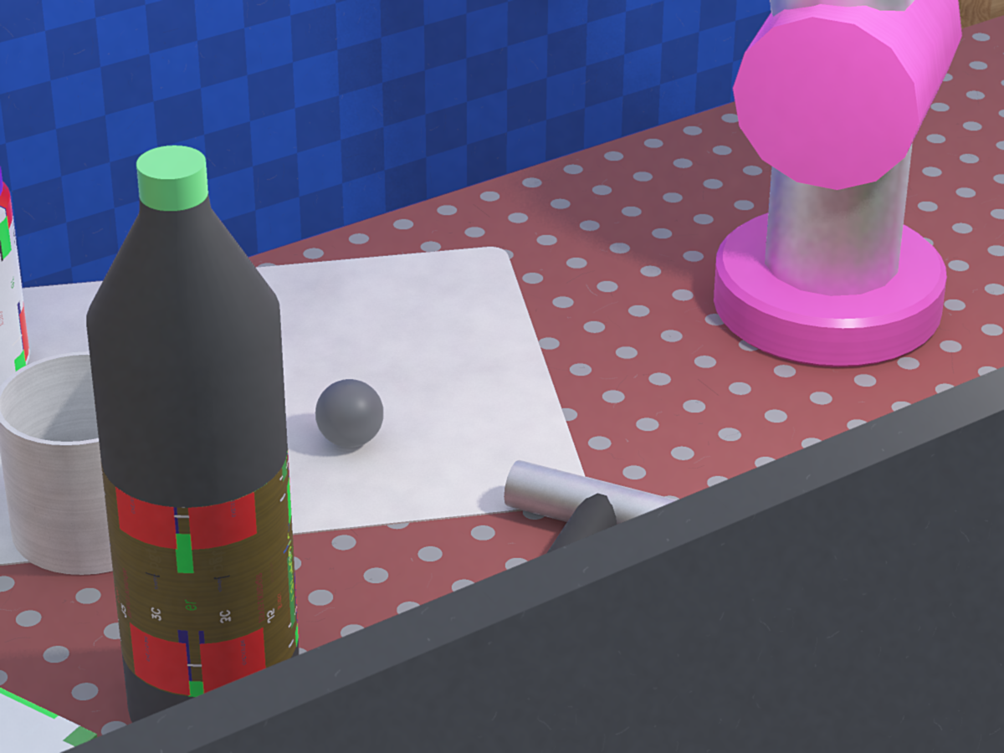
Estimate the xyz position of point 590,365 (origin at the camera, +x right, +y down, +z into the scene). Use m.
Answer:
(0.054, -0.007, 1.495)

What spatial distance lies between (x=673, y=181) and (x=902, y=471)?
86.7 centimetres

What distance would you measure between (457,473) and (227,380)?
333 mm

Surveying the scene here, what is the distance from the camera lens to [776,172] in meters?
1.484

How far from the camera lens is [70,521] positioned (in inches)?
51.25

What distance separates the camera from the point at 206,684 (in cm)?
117.8

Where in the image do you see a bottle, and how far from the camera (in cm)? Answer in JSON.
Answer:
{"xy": [192, 446], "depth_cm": 109.9}

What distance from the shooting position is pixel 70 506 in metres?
1.296

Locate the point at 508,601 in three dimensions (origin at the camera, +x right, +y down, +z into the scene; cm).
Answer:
(0.2, 7.0, 76.2)

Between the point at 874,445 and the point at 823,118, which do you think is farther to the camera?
the point at 823,118

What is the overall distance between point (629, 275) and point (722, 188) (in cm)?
13.3

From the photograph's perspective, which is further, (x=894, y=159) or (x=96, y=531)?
(x=894, y=159)

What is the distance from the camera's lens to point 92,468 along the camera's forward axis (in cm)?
128.4

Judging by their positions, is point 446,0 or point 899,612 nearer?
point 899,612

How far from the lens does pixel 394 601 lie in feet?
4.286

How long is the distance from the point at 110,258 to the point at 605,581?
119.1 centimetres

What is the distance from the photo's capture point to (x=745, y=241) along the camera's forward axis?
155.0 cm

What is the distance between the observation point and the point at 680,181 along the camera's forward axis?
5.522 ft
